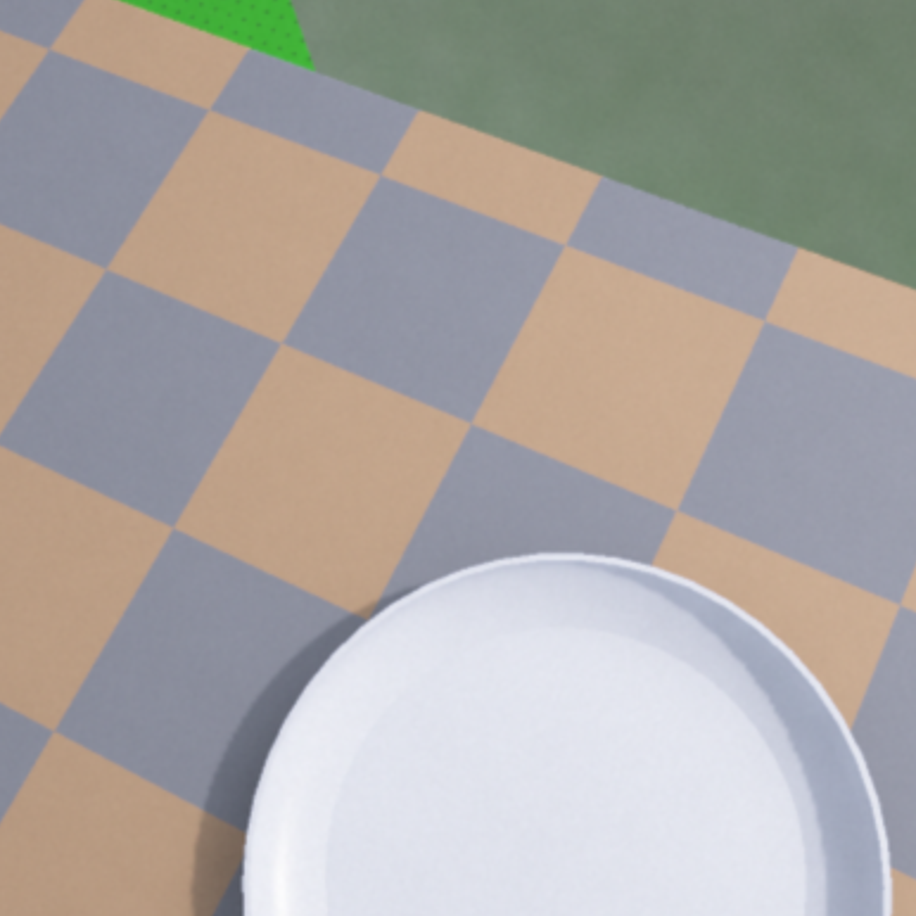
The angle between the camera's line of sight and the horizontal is 67°.
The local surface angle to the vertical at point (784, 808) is 88°.
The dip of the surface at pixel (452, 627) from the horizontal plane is 24°.
